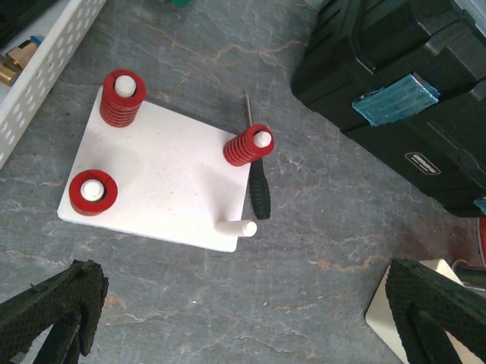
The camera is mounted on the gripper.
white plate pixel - (168, 182)
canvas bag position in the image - no canvas bag in this image
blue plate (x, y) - not visible
